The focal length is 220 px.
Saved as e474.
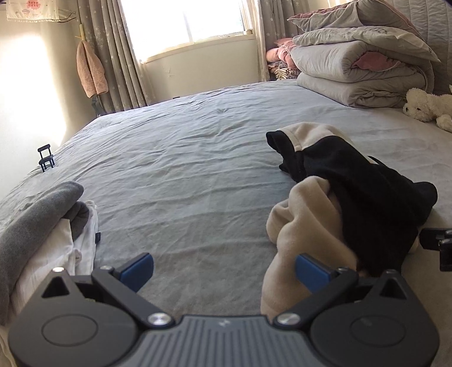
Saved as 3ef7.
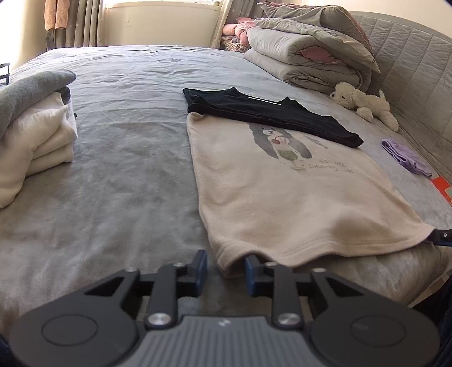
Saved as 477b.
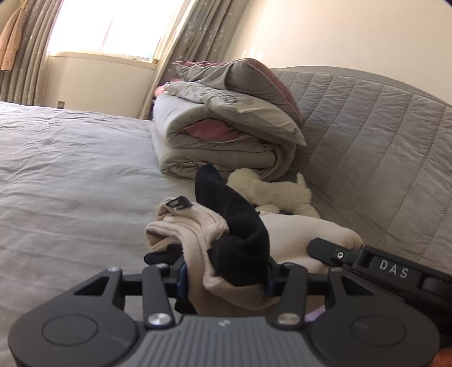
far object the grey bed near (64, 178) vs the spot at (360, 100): spot at (360, 100)
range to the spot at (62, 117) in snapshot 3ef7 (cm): 21.4
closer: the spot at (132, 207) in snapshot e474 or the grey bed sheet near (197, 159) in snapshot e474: spot at (132, 207) in snapshot e474
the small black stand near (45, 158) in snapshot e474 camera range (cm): 77.9
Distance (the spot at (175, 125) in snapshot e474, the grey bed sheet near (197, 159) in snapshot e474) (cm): 37.2
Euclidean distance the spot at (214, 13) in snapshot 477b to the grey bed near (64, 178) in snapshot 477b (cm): 242.3
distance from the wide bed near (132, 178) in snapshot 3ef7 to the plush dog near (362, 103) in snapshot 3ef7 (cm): 88.4
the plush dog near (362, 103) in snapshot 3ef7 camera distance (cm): 72.6
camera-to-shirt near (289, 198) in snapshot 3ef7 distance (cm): 23.7
